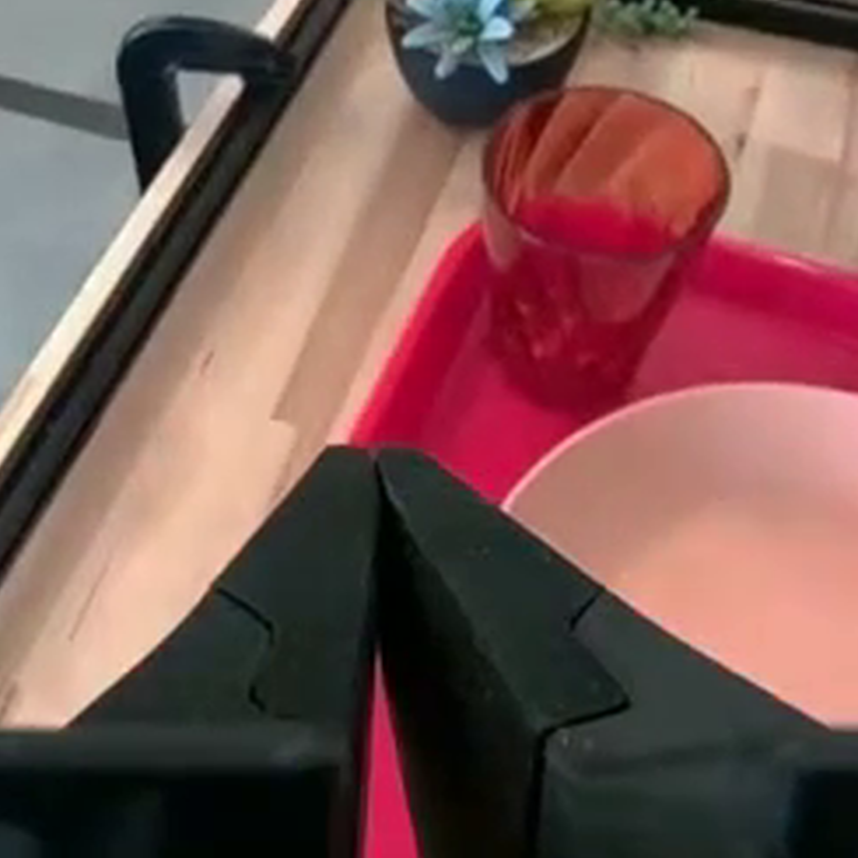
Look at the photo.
What would you say the width of the red cup is?
Options: 5.3 centimeters | 8.2 centimeters
8.2 centimeters
Figure out the length of the red cup.
Options: 19.2 centimeters | 12.9 centimeters
12.9 centimeters
Say the depth of the red cup.
Options: 92.0 centimeters | 22.2 centimeters | 45.2 centimeters | 187.1 centimeters
45.2 centimeters
